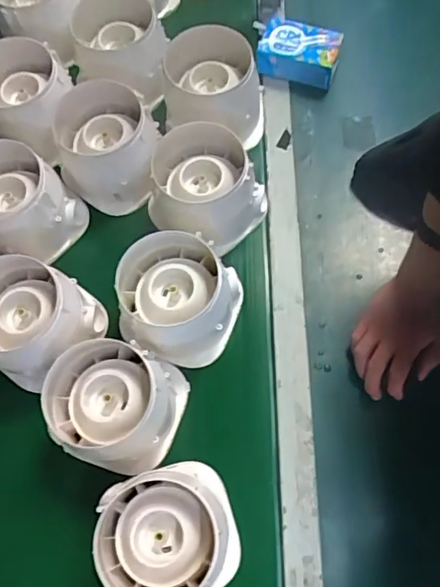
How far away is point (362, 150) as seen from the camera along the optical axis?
27.17 inches

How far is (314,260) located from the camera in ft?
2.090

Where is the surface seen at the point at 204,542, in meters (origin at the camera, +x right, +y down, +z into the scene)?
(-0.015, 0.246, 0.496)

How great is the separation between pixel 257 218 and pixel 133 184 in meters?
0.164

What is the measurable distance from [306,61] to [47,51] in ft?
1.110

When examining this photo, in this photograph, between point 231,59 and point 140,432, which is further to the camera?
point 231,59

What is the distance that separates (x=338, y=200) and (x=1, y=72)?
483mm

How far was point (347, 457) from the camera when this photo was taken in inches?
22.38

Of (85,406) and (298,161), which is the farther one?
(298,161)

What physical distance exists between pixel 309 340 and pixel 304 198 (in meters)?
0.196

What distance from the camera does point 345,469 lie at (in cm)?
56.5

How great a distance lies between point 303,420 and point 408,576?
0.647 ft

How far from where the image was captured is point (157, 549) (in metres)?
0.501

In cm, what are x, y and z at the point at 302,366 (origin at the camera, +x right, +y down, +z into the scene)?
(9.7, 8.6, 60.1)

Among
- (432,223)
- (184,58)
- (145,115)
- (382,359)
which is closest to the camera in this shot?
(432,223)

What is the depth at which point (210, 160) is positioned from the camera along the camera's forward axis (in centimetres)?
65.4

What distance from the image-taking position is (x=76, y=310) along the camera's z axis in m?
0.596

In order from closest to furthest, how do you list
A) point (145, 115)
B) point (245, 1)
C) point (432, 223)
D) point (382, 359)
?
point (432, 223) → point (382, 359) → point (145, 115) → point (245, 1)

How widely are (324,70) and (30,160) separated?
408 mm

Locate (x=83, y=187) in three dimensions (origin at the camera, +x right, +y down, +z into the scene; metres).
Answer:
(-0.175, -0.136, 0.689)

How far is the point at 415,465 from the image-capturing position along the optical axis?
55.7 cm

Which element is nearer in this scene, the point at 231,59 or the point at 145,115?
the point at 145,115

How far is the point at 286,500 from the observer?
0.545m
